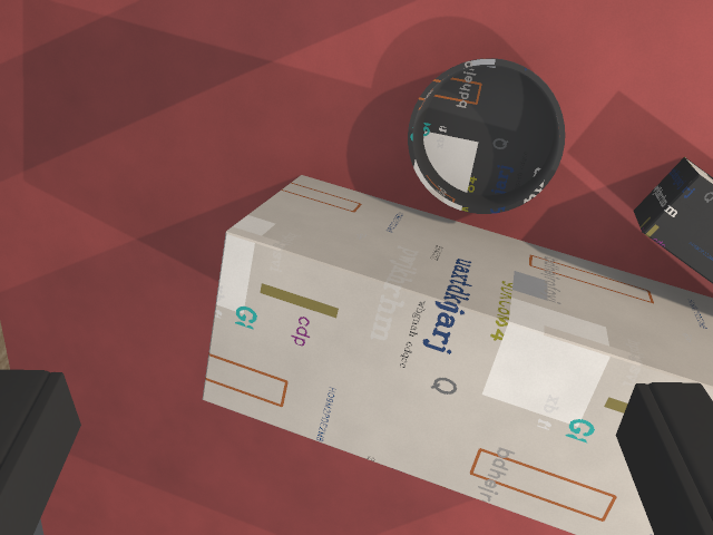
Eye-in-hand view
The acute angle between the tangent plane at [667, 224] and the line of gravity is 90°.
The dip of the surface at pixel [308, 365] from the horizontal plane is 0°.
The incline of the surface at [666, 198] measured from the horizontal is 89°.
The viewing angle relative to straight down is 27°.
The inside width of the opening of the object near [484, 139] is 7 centimetres.
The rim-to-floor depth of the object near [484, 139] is 2 centimetres.
